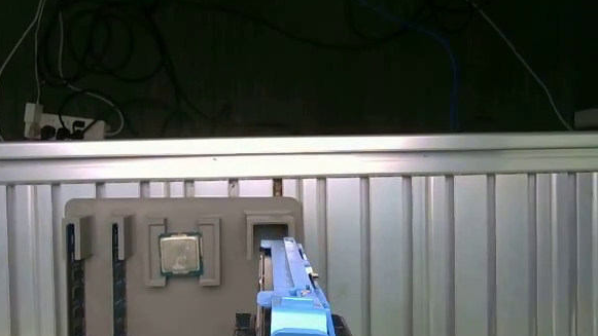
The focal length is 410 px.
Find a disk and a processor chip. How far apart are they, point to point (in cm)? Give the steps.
Disk: at (296, 318), depth ≈ 12.9 cm
Processor chip: at (181, 254), depth ≈ 34.8 cm
Offset across the image ≈ 8.6 cm
Depth offset = 34.8 - 12.9 = 21.9 cm
Straight-line distance = √(offset across the image² + depth offset²) = √(8.6² + 21.9²) = 23.5 cm
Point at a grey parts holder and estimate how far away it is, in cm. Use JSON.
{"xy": [136, 216], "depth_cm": 35.6}
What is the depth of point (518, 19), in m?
1.228
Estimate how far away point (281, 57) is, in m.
1.207
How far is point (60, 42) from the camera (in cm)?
119.2
